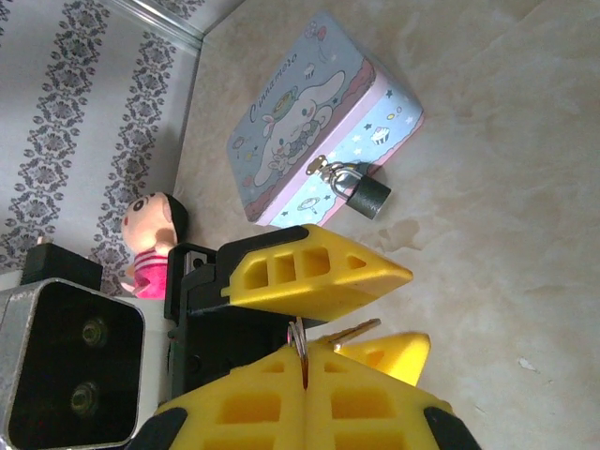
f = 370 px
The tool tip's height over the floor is 8 in.
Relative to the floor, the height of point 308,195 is 2 in.
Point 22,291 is 10 in above the floor.
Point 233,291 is 7 in above the floor.
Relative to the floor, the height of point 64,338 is 9 in.
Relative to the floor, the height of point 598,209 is 0 in.
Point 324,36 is 3 in above the floor.
